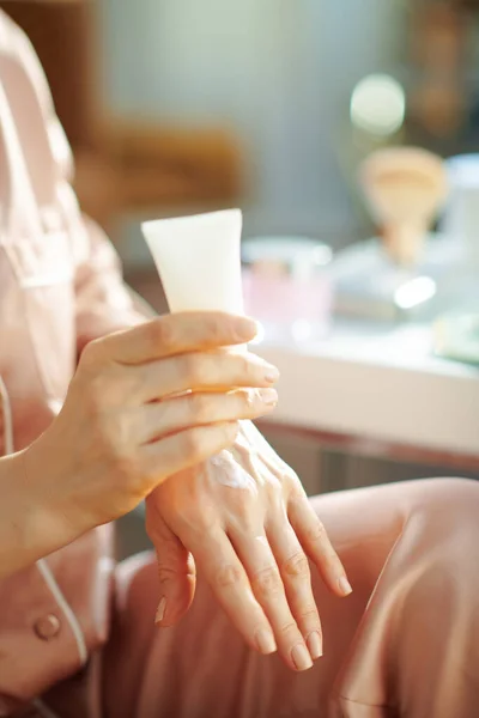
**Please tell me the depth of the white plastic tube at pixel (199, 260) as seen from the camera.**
80.7 centimeters

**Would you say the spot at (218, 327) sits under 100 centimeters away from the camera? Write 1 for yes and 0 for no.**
1

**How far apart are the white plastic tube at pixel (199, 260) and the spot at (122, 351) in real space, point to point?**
8.1 centimeters

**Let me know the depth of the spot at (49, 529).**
81.7 centimeters

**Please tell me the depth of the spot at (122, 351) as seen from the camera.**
75.7 centimeters

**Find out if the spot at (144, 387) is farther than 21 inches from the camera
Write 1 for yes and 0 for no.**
1

